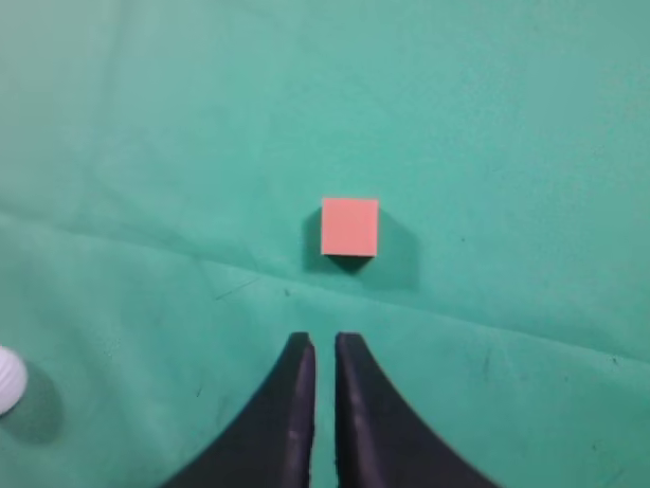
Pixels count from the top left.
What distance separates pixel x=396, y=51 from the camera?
~0.37 meters

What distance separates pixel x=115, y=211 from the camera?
~0.37 meters

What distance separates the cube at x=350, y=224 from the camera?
~0.33 meters

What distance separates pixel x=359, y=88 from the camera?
~0.37 meters

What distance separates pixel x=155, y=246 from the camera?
~0.37 meters

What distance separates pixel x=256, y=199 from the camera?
~0.37 meters

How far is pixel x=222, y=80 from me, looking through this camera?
~0.38 meters

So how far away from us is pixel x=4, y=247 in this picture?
~0.37 meters

